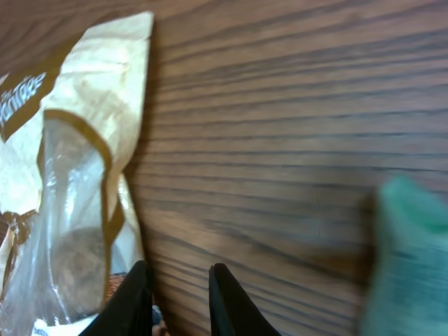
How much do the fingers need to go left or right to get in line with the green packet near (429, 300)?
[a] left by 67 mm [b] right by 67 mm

b

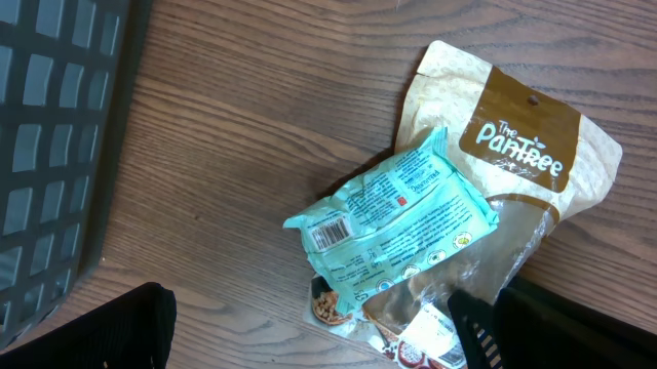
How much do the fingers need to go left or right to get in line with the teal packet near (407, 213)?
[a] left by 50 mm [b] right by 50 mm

b

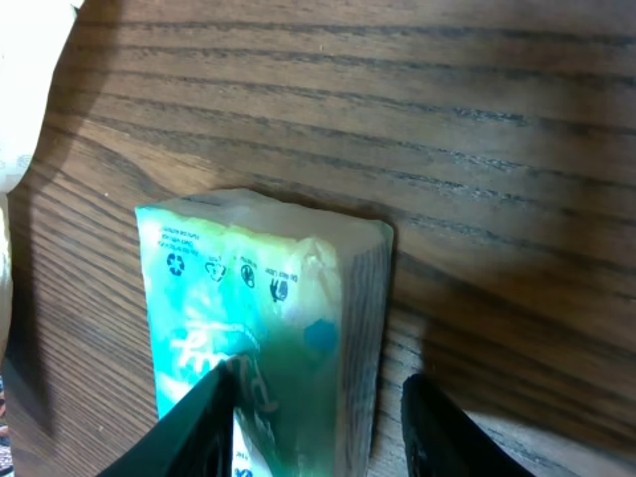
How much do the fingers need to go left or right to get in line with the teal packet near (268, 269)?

left by 11 mm

